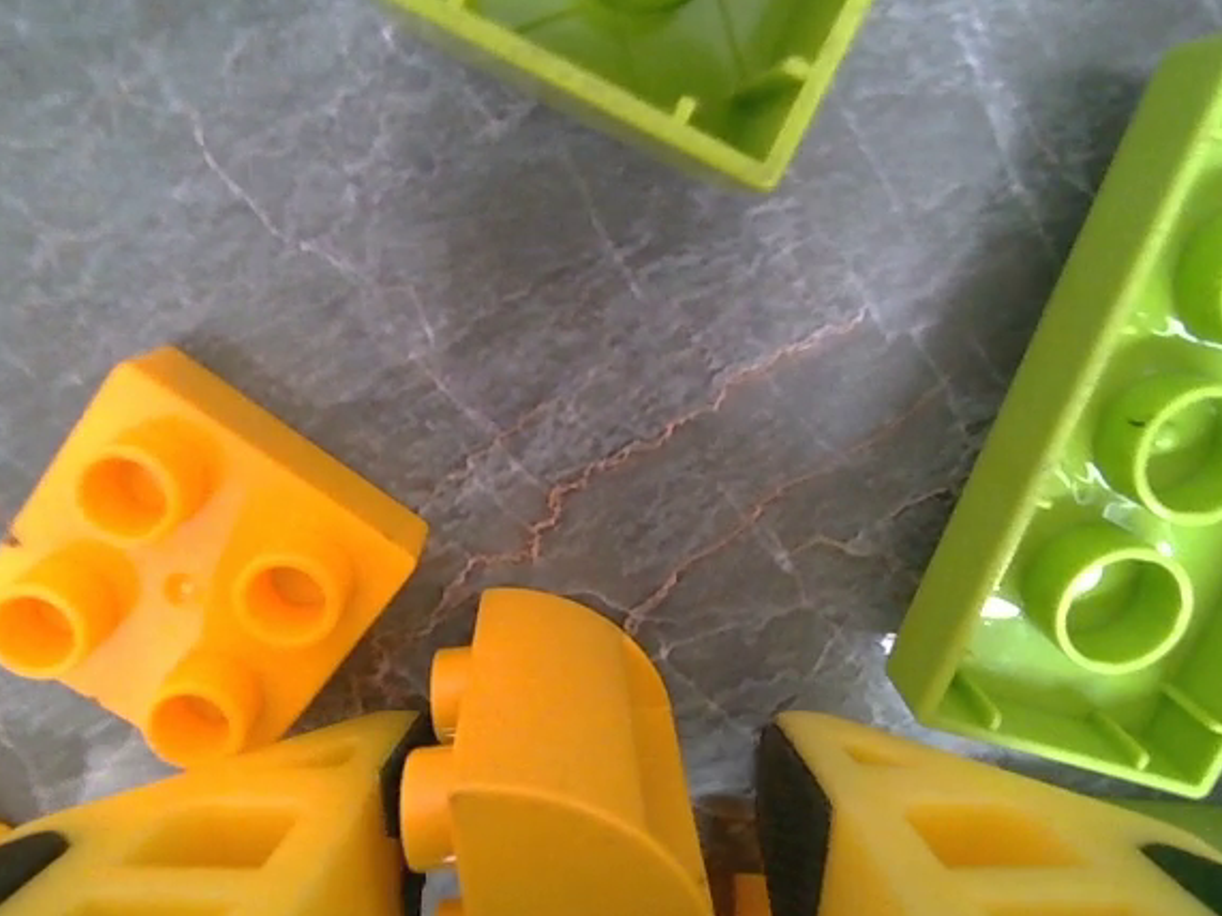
1. Suppose an object were set at the exact midpoint of the rounded orange brick seen at (557, 745) and the orange square brick seen at (193, 553). Would it show up right of the rounded orange brick seen at (557, 745) in the image?
no
2. In image coordinates where x increases rightward, what sign, positive or negative, does the horizontal displacement from the orange square brick seen at (193, 553) to the rounded orange brick seen at (557, 745) have?
positive
